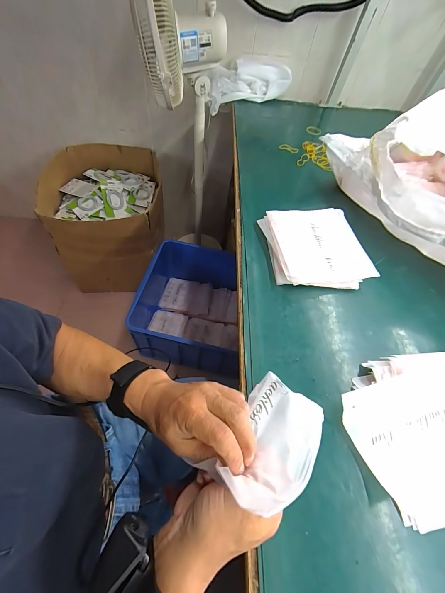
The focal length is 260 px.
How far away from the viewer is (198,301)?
52.11 inches

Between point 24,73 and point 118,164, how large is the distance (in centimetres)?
48.5

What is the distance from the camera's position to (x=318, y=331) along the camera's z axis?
446mm

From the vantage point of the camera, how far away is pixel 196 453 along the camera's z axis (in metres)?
0.261

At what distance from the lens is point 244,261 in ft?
1.675

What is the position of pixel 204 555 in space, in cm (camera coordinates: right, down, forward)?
(-1.7, 21.7, 21.4)

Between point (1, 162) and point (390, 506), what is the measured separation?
1937mm

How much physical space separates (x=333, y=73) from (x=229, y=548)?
1398mm

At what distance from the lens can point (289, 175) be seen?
77.5 cm

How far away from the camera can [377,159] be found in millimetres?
578

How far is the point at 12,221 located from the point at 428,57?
6.894 ft

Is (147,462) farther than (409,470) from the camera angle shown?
Yes

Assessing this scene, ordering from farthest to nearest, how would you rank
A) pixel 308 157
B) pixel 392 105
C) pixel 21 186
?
1. pixel 21 186
2. pixel 392 105
3. pixel 308 157

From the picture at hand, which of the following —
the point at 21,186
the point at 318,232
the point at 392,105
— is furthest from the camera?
the point at 21,186

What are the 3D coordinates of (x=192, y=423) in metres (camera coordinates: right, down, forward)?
(-0.030, 0.123, 0.246)

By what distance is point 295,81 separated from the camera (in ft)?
3.564

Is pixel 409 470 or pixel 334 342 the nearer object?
pixel 409 470

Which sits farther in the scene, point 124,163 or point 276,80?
point 124,163

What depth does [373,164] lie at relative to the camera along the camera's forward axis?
0.589m

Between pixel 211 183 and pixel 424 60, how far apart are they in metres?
0.910

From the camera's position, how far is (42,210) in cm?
110.3

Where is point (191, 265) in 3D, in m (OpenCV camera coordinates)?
(-0.162, -0.159, 1.289)

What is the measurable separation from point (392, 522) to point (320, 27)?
1306 millimetres
